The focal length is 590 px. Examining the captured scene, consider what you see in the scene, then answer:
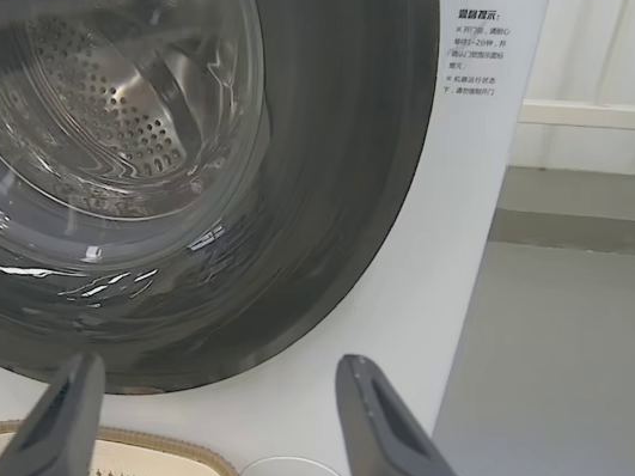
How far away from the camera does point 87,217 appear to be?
455mm

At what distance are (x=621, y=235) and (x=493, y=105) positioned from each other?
954mm

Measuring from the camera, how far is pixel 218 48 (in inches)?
15.56

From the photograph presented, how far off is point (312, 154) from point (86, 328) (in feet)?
0.691

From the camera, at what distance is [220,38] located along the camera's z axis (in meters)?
0.390

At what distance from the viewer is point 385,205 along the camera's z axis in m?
0.354

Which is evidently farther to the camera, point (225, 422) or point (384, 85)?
point (225, 422)

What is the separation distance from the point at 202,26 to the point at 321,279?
0.182 m

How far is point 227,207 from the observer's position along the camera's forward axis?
42.0 cm

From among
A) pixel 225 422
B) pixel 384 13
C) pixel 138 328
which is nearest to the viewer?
pixel 384 13

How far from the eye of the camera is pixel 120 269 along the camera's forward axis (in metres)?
0.433

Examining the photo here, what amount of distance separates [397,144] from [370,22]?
65mm

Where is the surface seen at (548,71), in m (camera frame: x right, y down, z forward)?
(0.420, -0.306, 1.215)

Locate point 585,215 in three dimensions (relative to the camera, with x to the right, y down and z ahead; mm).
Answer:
(484, -37, 1202)

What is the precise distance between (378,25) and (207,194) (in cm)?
17.4

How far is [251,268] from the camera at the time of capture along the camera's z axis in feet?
1.275

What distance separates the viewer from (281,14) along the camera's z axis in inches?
13.08

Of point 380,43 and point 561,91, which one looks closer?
point 380,43

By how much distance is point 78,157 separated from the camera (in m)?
0.446

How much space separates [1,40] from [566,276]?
1.000 m

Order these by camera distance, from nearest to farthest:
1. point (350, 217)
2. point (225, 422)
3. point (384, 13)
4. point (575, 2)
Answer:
point (384, 13) → point (350, 217) → point (225, 422) → point (575, 2)

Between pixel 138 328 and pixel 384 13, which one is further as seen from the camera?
pixel 138 328

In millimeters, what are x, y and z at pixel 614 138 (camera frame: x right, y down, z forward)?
(612, -205, 1388)
